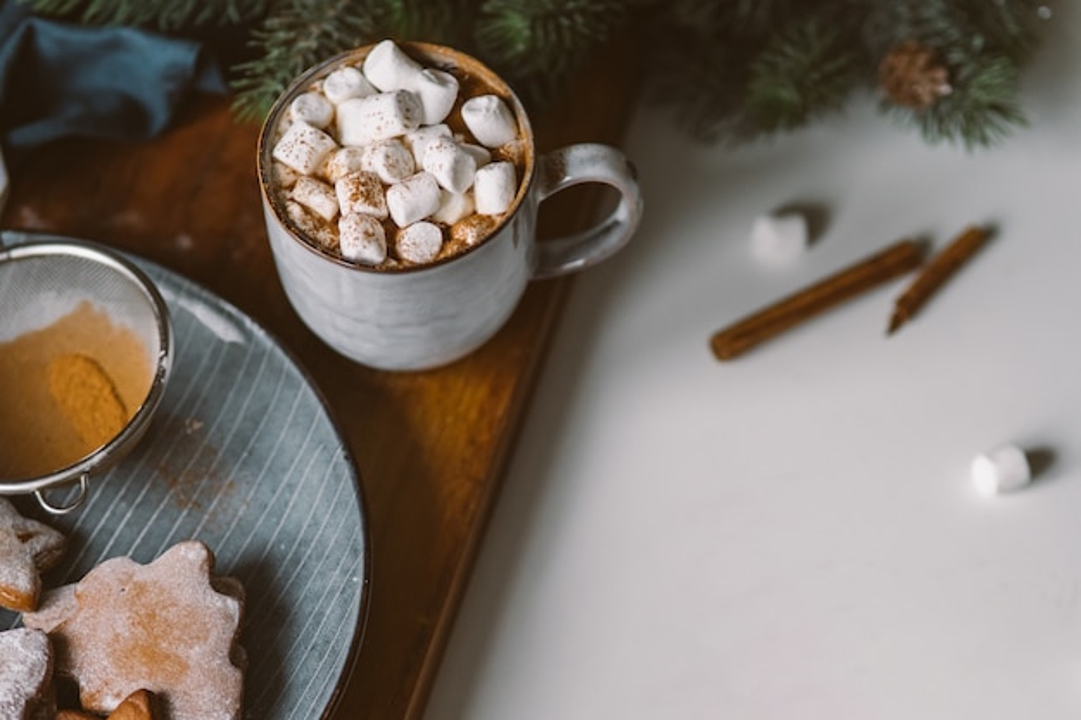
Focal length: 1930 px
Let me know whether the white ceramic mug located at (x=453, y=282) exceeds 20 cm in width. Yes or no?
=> no
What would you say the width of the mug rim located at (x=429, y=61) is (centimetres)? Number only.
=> 8.6
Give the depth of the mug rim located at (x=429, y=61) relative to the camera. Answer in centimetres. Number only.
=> 61.0
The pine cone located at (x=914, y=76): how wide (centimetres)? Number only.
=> 2.6
